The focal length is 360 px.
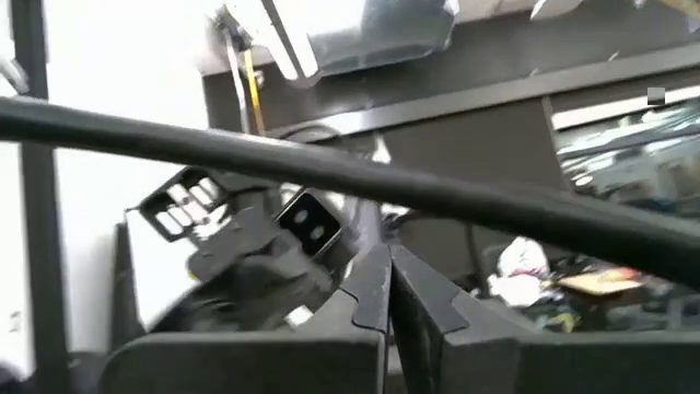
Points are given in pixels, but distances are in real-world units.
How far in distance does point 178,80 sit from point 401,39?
6.912ft

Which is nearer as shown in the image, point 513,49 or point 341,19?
point 341,19

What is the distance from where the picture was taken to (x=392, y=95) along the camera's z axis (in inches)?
129.23

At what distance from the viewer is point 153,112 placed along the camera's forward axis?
2975mm

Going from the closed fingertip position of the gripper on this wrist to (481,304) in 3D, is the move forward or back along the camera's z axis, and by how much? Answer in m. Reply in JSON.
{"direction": "back", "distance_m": 0.042}

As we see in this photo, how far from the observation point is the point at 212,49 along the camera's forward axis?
10.279 feet

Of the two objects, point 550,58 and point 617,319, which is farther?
point 550,58

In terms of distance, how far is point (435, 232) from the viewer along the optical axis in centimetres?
313.0

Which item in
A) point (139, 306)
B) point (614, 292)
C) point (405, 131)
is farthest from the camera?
point (405, 131)

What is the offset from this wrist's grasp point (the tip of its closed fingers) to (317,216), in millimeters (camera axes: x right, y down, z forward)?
(-39, -5, 152)

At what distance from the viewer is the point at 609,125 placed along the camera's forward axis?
10.862 ft

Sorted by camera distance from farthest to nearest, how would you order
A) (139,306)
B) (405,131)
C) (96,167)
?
(405,131) → (96,167) → (139,306)

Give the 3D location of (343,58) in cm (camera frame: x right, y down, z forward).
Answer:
(-10.9, -118.3, 299.5)

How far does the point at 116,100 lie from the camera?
264.8 centimetres

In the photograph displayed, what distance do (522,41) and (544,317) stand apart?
2.449 metres

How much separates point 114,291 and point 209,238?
267.2 centimetres

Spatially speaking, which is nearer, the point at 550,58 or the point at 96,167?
the point at 96,167

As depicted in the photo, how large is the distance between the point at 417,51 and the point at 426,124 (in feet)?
2.044

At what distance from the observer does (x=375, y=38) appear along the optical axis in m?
2.840

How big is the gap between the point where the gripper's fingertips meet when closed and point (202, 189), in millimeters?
180

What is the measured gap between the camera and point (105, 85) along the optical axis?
2589mm

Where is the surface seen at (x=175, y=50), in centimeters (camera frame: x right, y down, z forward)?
(-158.8, -128.7, 306.9)

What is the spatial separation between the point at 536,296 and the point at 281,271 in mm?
2698

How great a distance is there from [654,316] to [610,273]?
1009 millimetres

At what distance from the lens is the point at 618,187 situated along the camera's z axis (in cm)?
326.7

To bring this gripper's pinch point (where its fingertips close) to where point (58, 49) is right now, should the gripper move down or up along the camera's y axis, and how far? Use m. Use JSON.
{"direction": "up", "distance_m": 0.982}

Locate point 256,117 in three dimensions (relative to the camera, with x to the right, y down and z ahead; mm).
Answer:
(-946, -758, 3328)
